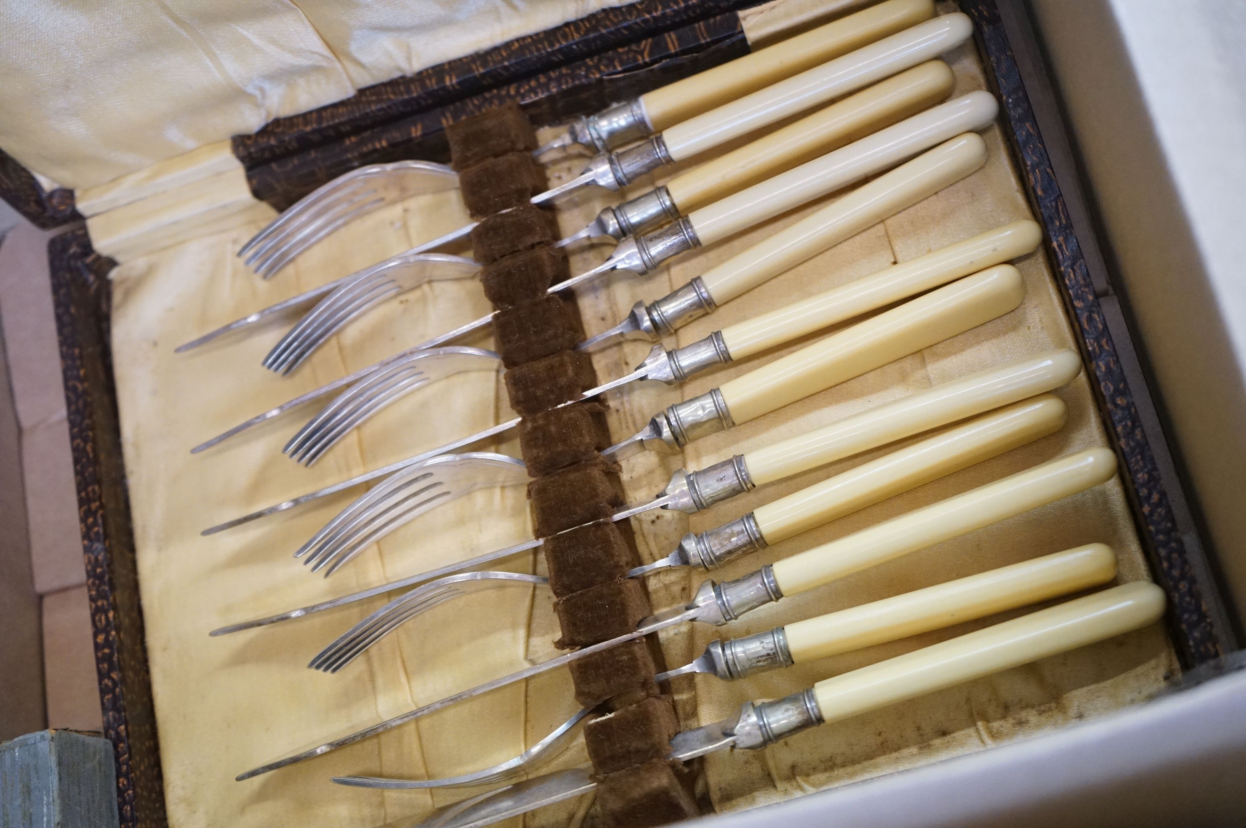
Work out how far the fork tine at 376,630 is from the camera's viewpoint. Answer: That's 29.2 centimeters.
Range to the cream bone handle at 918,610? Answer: Approximately 25.3 centimeters.
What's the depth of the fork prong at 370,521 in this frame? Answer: Approximately 30.1 centimeters.
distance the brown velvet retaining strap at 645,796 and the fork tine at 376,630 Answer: Roughly 7.6 centimeters.
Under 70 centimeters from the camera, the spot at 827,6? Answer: Yes
